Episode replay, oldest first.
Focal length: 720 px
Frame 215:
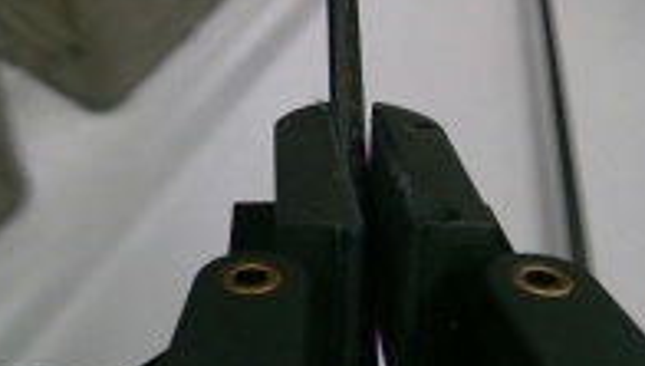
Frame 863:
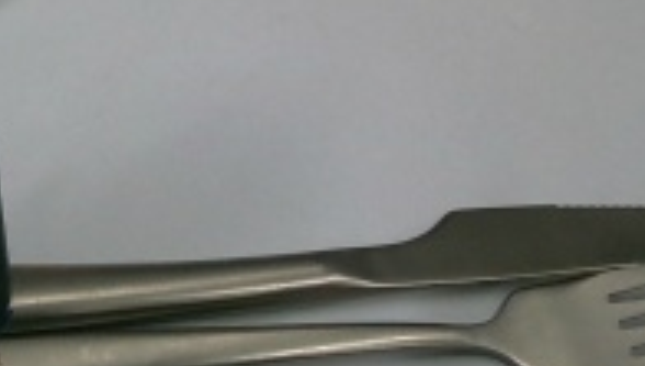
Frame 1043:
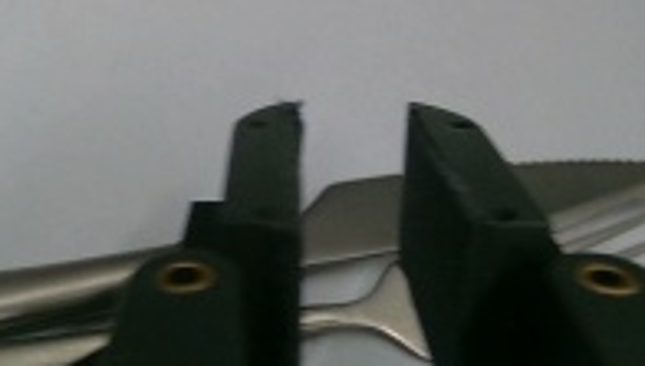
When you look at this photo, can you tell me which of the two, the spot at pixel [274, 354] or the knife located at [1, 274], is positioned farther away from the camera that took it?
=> Of the two, the spot at pixel [274, 354] and the knife located at [1, 274], the farther is the knife located at [1, 274].
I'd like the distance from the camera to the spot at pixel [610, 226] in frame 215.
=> The distance from the camera to the spot at pixel [610, 226] in frame 215 comes out to 23.7 centimetres.
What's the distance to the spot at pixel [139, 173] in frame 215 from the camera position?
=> From the lens, the spot at pixel [139, 173] in frame 215 is about 22.3 centimetres away.
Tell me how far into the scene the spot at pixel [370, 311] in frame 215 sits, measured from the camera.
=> The distance from the camera to the spot at pixel [370, 311] in frame 215 comes out to 9.1 centimetres.
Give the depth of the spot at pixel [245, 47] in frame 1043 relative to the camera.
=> In camera coordinates, the spot at pixel [245, 47] in frame 1043 has a depth of 17.9 centimetres.
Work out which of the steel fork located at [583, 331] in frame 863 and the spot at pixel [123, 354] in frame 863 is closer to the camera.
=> Of the steel fork located at [583, 331] in frame 863 and the spot at pixel [123, 354] in frame 863, nearest the camera position is the spot at pixel [123, 354] in frame 863.
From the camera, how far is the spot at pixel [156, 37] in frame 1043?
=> The camera depth at the spot at pixel [156, 37] in frame 1043 is 17.6 centimetres.
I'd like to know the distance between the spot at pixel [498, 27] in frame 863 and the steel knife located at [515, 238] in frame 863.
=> The spot at pixel [498, 27] in frame 863 and the steel knife located at [515, 238] in frame 863 sit about 7.5 centimetres from each other.
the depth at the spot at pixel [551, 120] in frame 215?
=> The spot at pixel [551, 120] in frame 215 has a depth from the camera of 25.7 centimetres.
